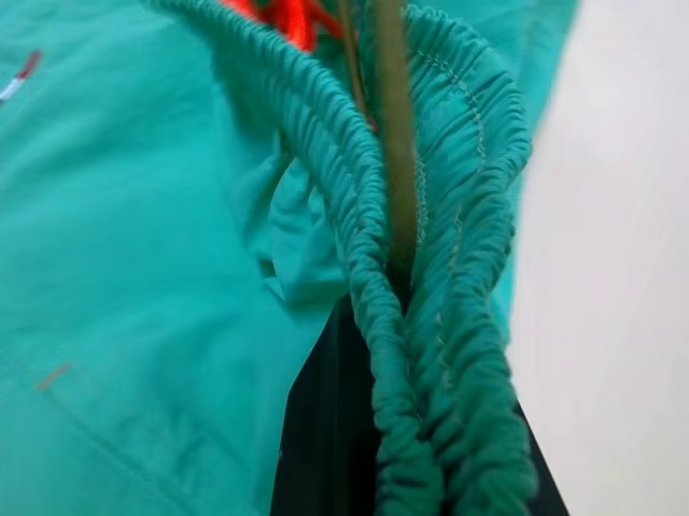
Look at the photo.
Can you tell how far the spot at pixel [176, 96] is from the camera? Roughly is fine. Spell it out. One hundred fifty-three millimetres
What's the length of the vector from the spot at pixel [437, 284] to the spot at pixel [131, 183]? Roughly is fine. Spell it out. One hundred twenty-six millimetres
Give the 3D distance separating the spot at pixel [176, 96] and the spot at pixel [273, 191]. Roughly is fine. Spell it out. Sixty-four millimetres
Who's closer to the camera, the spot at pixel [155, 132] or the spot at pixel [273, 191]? The spot at pixel [273, 191]
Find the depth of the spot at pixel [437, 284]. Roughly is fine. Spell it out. Sixty-six millimetres
